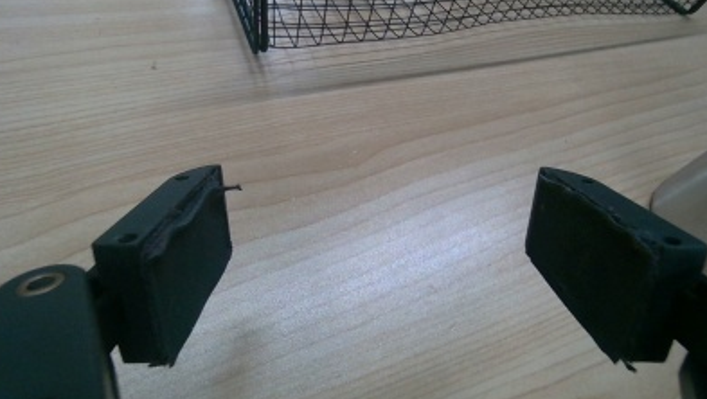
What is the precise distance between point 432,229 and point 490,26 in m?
0.171

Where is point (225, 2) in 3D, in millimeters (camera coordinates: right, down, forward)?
(-77, -119, 233)

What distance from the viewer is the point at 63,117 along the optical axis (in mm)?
171

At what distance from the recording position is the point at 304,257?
0.499 ft

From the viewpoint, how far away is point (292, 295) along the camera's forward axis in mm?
143

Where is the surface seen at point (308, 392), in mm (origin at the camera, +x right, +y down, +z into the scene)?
(-15, 63, 127)

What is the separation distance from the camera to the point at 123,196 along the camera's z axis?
155 mm

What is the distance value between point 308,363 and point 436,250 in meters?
0.067

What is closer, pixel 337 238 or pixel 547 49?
pixel 337 238

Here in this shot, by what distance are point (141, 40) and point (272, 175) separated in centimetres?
11.2

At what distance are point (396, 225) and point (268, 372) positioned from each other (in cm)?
7.5

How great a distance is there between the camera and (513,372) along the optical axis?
14.0 centimetres

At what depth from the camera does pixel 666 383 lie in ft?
0.478

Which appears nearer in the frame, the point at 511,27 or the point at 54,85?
the point at 54,85

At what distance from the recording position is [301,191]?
16.9 centimetres

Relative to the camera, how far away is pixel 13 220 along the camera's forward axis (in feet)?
0.471

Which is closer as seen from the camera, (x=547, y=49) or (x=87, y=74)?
(x=87, y=74)

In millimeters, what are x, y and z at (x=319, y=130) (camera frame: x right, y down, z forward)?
(-16, -33, 189)

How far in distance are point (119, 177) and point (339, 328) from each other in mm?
108

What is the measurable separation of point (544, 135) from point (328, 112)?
11.7 cm

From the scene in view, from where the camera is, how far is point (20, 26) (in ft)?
0.648
